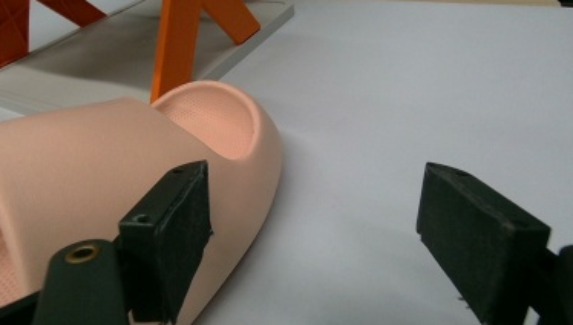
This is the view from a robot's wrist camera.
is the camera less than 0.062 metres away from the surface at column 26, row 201 no
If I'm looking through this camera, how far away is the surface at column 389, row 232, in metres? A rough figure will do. 0.16 metres
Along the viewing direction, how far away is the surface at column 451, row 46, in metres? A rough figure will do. 0.28 metres
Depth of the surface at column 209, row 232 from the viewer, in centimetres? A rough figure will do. 10 centimetres
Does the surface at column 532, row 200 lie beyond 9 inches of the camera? no
